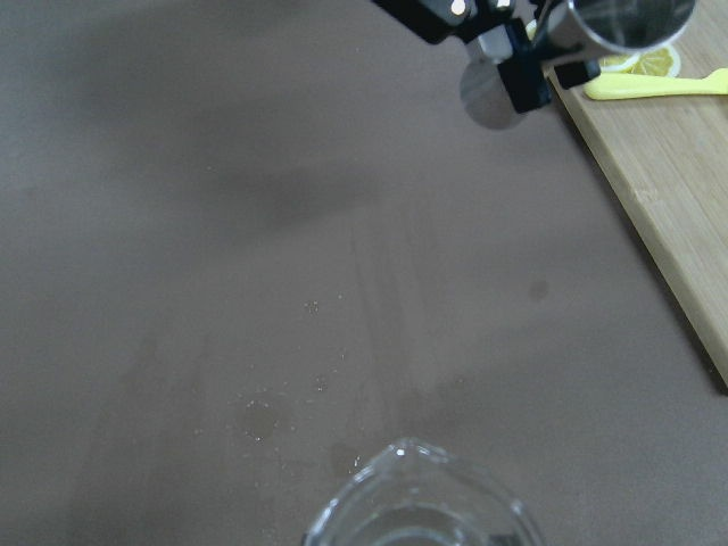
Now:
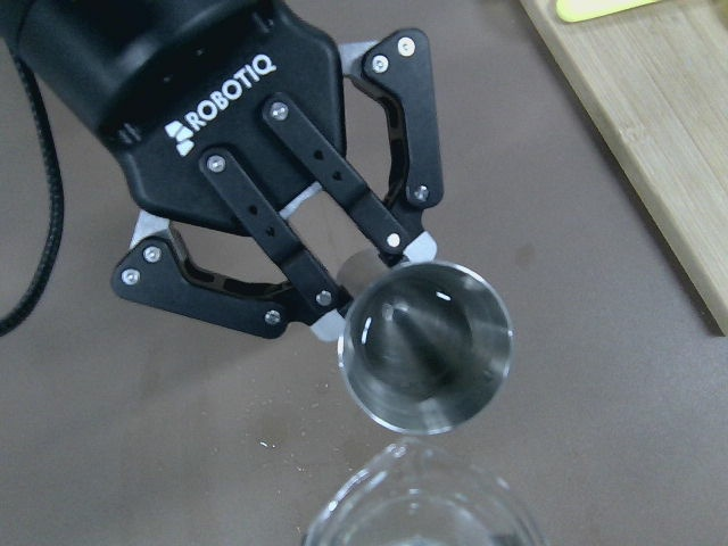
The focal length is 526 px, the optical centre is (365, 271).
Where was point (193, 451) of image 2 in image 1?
[174, 428]
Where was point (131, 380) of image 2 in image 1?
[127, 346]
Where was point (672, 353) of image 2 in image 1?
[679, 405]
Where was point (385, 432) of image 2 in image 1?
[378, 438]
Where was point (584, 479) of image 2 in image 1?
[583, 523]
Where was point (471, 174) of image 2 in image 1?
[494, 211]
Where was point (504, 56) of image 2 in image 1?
[533, 121]
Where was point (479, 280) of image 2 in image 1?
moved
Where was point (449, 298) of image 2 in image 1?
moved
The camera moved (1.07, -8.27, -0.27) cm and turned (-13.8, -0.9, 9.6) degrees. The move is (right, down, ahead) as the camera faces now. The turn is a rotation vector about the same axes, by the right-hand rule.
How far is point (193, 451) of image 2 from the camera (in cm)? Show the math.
In image 1: (174, 428)
Lens distortion: small
With the camera's turn undone = (174, 428) rotated by (13.8, 0.9, -9.6) degrees = (209, 324)
Shift in y = 324 - 451 = -127 px
Pixels from centre = 324 - 271 = 53 px
Depth = (focal length * move down - pixels from centre * move ahead) / shift = (526 * (-8.27) - 53 * (-0.27)) / (-127) = (-4350.02 - (-14.31)) / (-127) = -4335.71 / (-127) = 34.1 cm
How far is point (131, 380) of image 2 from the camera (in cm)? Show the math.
In image 1: (127, 346)
Lens distortion: small
With the camera's turn undone = (127, 346) rotated by (13.8, 0.9, -9.6) degrees = (145, 256)
Shift in y = 256 - 380 = -124 px
Pixels from centre = 256 - 271 = -15 px
Depth = (focal length * move down - pixels from centre * move ahead) / shift = (526 * (-8.27) - (-15) * (-0.27)) / (-124) = (-4350.02 - 4.05) / (-124) = -4354.07 / (-124) = 35.1 cm
